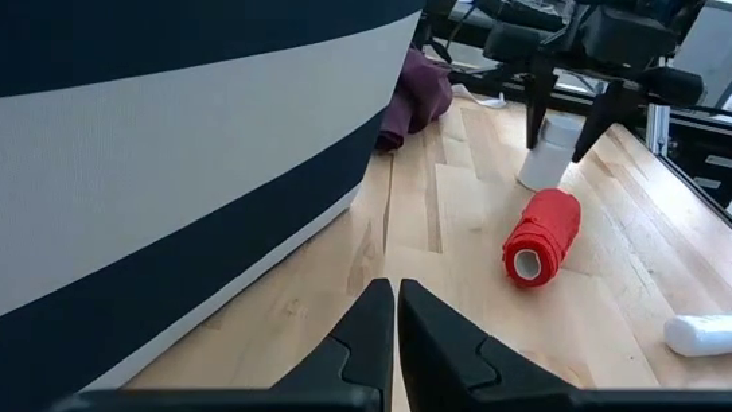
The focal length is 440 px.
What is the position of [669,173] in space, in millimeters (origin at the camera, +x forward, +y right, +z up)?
(575, 396, 43)

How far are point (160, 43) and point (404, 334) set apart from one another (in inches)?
3.85

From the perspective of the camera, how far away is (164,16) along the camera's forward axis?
11.3cm

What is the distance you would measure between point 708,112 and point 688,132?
108 millimetres

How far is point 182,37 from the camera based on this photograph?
0.396 ft

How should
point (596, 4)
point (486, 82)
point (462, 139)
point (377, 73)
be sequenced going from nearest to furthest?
point (377, 73)
point (596, 4)
point (462, 139)
point (486, 82)

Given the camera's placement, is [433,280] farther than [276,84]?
Yes

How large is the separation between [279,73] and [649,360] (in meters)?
0.29

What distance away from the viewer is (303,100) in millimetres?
199

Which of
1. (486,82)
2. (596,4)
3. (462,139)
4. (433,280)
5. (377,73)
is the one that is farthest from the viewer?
(486,82)

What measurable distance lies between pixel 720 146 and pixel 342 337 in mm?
896

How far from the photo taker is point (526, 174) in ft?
1.53

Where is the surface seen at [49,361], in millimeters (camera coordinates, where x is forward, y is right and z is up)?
(141, -107, -52)

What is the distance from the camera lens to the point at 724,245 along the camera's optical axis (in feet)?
1.42

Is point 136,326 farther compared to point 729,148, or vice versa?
point 729,148

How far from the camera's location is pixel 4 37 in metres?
0.08

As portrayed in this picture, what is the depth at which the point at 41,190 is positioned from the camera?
0.11m

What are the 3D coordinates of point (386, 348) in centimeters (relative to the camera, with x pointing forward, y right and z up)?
(6.9, 0.3, -2.3)

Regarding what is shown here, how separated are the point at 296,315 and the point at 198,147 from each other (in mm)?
141

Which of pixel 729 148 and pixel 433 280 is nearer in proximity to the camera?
pixel 433 280

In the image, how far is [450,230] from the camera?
36.9 cm

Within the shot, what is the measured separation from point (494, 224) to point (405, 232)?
90 millimetres

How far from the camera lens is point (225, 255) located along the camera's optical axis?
213 millimetres
